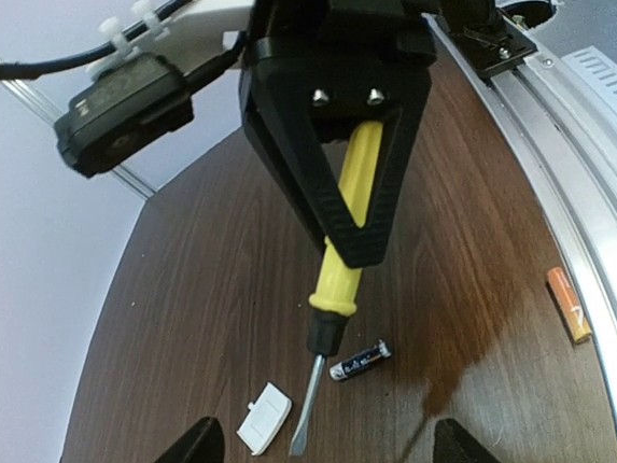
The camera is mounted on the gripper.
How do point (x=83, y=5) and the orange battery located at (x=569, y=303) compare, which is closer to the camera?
the orange battery located at (x=569, y=303)
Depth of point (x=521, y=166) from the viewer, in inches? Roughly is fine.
around 9 in
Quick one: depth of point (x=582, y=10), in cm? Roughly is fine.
around 27 cm
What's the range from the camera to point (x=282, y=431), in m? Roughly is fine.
around 0.23 m
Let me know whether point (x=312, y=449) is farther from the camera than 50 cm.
no
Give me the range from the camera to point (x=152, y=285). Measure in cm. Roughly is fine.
around 51 cm
